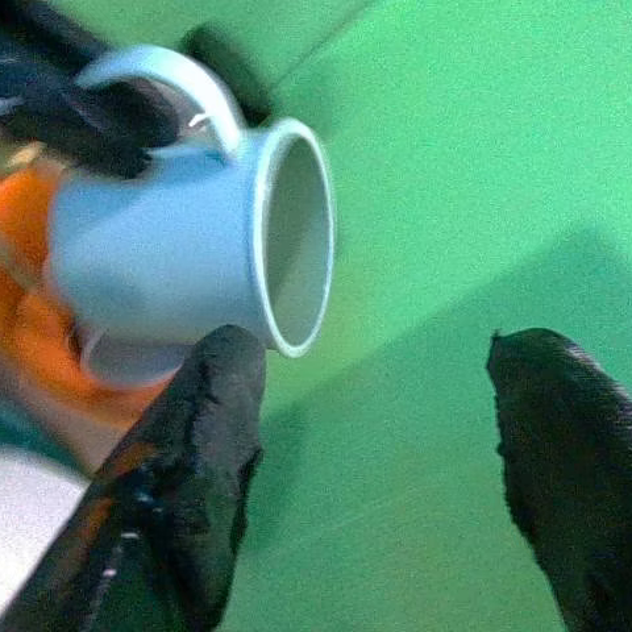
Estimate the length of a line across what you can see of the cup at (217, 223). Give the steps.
Real span ≈ 10.8 cm
Endpoints: (52, 208), (334, 235)
Apparent span = sqrt((334 - 52)^2 + (235 - 208)^2) = 283 px
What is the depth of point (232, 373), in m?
0.083
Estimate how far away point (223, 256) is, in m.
0.162
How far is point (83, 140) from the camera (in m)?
0.149
